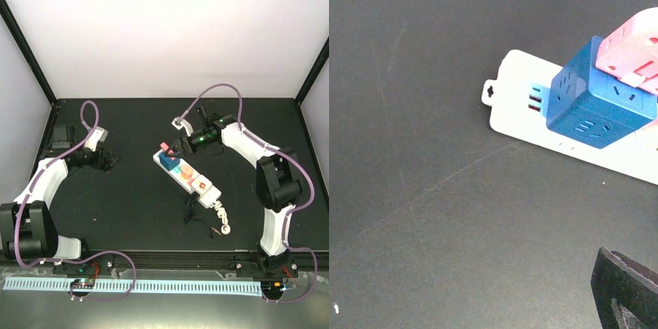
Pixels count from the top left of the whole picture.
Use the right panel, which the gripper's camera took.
> sideways + vertical offset from gripper axis to the blue cube at pixel <596, 102>
10.3 cm right and 1.2 cm up
> how far forward must the claw go to be level with the blue cube at pixel <596, 102>
Approximately 14.9 cm
